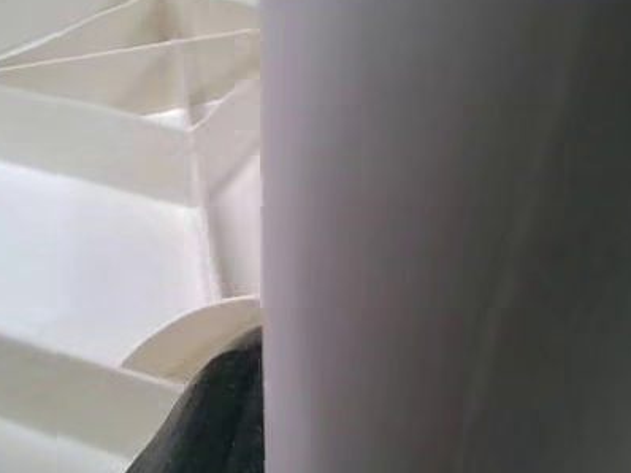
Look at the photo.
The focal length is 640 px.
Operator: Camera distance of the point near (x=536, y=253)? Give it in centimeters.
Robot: about 5 centimetres
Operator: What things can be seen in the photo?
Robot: There is a large blurry grey surface, a white structure with ridges and compartments, and a dark object at the bottom.
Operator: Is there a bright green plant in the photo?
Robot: No, there is no green plant in the photo.
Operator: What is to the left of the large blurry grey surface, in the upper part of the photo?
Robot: A white structure with ridges
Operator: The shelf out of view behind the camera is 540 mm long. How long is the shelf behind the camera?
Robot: The shelf behind the camera is 540 mm long.
